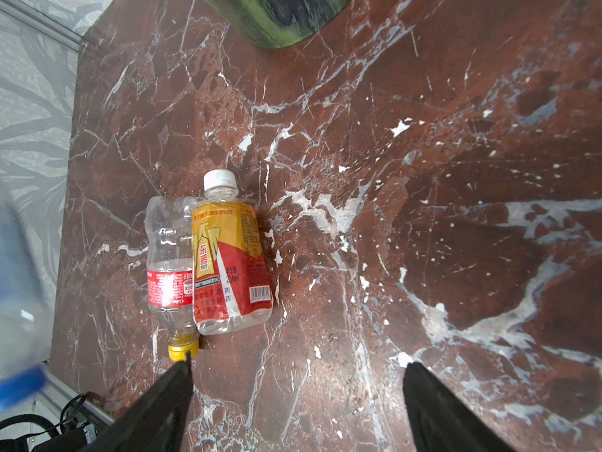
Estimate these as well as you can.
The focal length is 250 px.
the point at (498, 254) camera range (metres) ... 0.16
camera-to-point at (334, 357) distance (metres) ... 0.20
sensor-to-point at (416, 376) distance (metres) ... 0.09
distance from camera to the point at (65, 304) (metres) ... 0.50
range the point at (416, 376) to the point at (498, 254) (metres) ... 0.11
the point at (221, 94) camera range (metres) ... 0.30
